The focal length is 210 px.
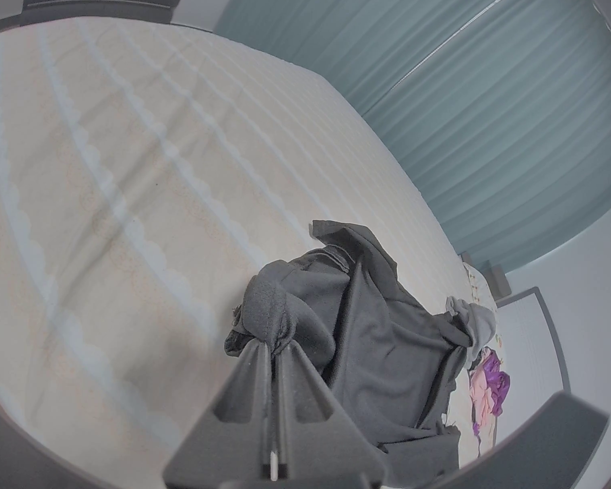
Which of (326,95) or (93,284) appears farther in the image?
(326,95)

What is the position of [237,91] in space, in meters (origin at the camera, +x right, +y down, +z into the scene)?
(-0.114, -0.276, 0.307)

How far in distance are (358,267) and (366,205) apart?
0.21 metres

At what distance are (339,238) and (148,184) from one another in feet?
0.70

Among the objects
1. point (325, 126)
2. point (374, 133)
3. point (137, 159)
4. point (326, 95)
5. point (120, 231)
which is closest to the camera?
point (120, 231)

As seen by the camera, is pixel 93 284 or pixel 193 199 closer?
pixel 93 284

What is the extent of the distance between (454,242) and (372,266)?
1.68 m

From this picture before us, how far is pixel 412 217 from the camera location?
69.3 cm

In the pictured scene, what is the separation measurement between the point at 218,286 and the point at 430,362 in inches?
16.53

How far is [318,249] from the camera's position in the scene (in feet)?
0.79

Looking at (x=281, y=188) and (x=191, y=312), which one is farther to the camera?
(x=281, y=188)

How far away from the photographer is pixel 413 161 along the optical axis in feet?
4.46

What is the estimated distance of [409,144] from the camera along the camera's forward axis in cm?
130.7

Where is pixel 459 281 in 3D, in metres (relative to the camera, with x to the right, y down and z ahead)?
(0.739, 0.180, 0.887)

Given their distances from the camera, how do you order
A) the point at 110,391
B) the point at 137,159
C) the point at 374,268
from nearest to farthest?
the point at 110,391
the point at 137,159
the point at 374,268

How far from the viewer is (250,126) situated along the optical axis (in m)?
0.28

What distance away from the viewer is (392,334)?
0.915 ft

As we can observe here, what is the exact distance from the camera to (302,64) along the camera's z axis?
1254 millimetres

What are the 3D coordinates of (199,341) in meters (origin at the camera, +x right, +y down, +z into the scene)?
(-0.073, 0.070, 0.129)

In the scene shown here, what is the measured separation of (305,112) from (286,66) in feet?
1.36

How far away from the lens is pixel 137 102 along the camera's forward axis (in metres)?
0.16

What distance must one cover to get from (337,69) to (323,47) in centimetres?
20.2

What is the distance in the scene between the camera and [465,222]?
4.600ft
